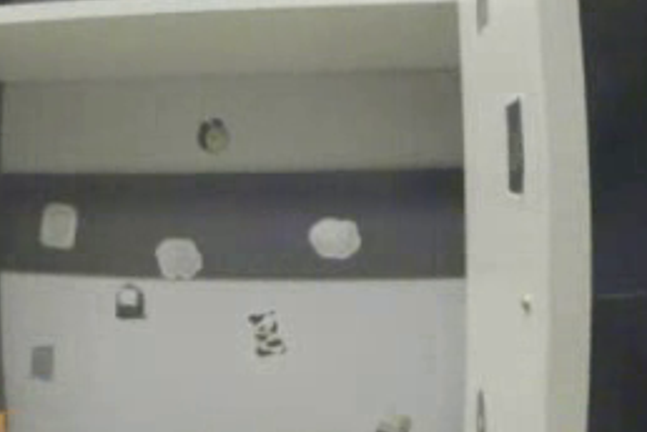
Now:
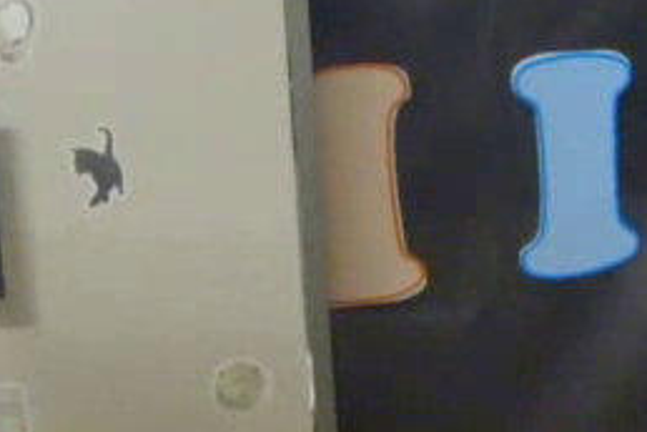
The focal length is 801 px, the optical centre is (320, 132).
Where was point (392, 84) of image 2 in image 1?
hidden
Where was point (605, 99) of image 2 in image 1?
out of view
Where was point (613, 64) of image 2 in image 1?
out of view
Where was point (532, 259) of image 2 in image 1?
out of view
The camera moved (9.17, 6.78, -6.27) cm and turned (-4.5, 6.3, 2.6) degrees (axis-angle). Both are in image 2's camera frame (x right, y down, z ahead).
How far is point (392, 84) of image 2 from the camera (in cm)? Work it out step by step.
Match in image 1: hidden, so can't triangulate
Depth ~ 97.3 cm
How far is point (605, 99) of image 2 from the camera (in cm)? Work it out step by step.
Match in image 1: out of view, so can't triangulate
Depth ~ 98.4 cm
